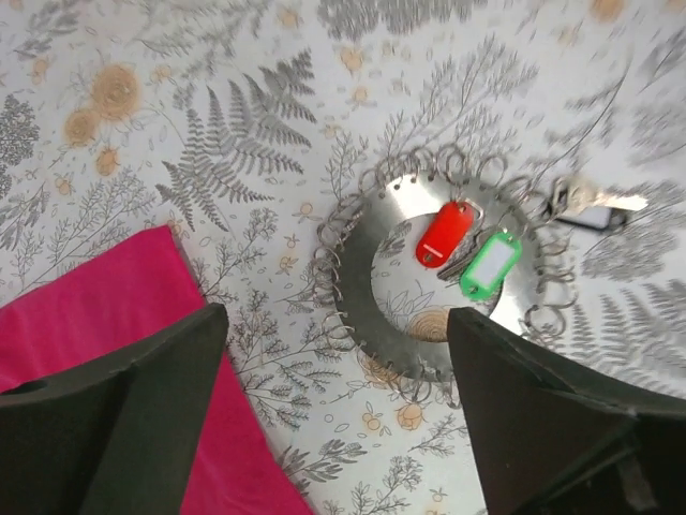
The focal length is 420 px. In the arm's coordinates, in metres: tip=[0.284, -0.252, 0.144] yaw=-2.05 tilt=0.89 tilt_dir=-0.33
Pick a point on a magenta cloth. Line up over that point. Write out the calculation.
Magenta cloth: at (136, 289)
Going straight down, the gripper lands at: (377, 290)
Error right in the picture ≈ -0.176 m
Error up in the picture ≈ 0.000 m
Picture right, in the arm's axes = (cos(yaw), sin(yaw)) = (cos(-2.05), sin(-2.05)) = (-0.461, -0.887)
Picture up, in the arm's axes = (-sin(yaw), cos(yaw)) = (0.887, -0.461)
Move = error right · picture right + error up · picture up = -0.176 · (-0.461, -0.887) + 0.000 · (0.887, -0.461) = (0.081, 0.156) m
Goal = tip + move = (0.284, -0.252) + (0.081, 0.156) = (0.365, -0.096) m
Distance to move = √(0.081² + 0.156²) = 0.176 m
Lined up before moving (within 0.02 m)? 0.176 ≥ 0.02, so no
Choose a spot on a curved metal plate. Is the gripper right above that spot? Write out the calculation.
Curved metal plate: at (405, 199)
Going straight down, the gripper lands at: (377, 290)
Error right in the picture ≈ 0.019 m
Error up in the picture ≈ 0.063 m
Picture right, in the arm's axes = (cos(yaw), sin(yaw)) = (cos(-2.05), sin(-2.05)) = (-0.461, -0.887)
Picture up, in the arm's axes = (-sin(yaw), cos(yaw)) = (0.887, -0.461)
Move = error right · picture right + error up · picture up = 0.019 · (-0.461, -0.887) + 0.063 · (0.887, -0.461) = (0.047, -0.046) m
Goal = tip + move = (0.284, -0.252) + (0.047, -0.046) = (0.331, -0.298) m
Distance to move = √(0.047² + (-0.046)²) = 0.066 m
Lined up (within 0.02 m)? 0.066 ≥ 0.02, so no
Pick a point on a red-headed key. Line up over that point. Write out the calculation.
Red-headed key: at (451, 224)
Going straight down, the gripper lands at: (377, 290)
Error right in the picture ≈ 0.049 m
Error up in the picture ≈ 0.043 m
Picture right, in the arm's axes = (cos(yaw), sin(yaw)) = (cos(-2.05), sin(-2.05)) = (-0.461, -0.887)
Picture up, in the arm's axes = (-sin(yaw), cos(yaw)) = (0.887, -0.461)
Move = error right · picture right + error up · picture up = 0.049 · (-0.461, -0.887) + 0.043 · (0.887, -0.461) = (0.016, -0.063) m
Goal = tip + move = (0.284, -0.252) + (0.016, -0.063) = (0.300, -0.315) m
Distance to move = √(0.016² + (-0.063)²) = 0.065 m
Lined up before moving (within 0.02 m)? 0.065 ≥ 0.02, so no
